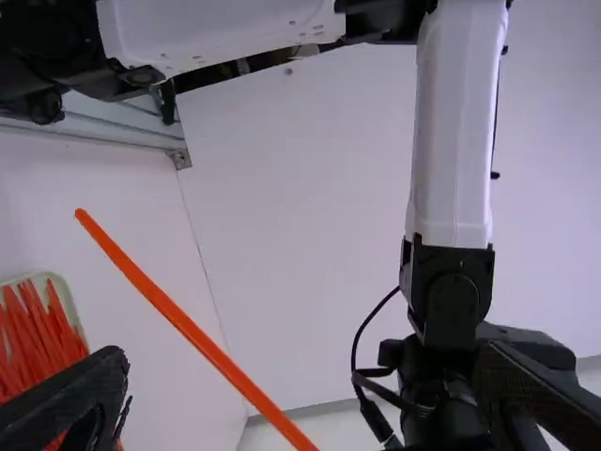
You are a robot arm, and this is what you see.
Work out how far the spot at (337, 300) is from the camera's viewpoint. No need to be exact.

Estimated at 83 cm.

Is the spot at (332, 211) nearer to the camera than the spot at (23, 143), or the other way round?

The spot at (23, 143) sits closer.

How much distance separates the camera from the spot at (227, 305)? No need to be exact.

Looks like 85 cm.

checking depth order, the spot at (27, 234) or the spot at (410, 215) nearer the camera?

The spot at (410, 215) is the nearer one.

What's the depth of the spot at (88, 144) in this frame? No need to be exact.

It's roughly 54 cm from the lens.

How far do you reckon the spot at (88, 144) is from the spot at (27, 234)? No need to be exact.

They're about 19 cm apart.

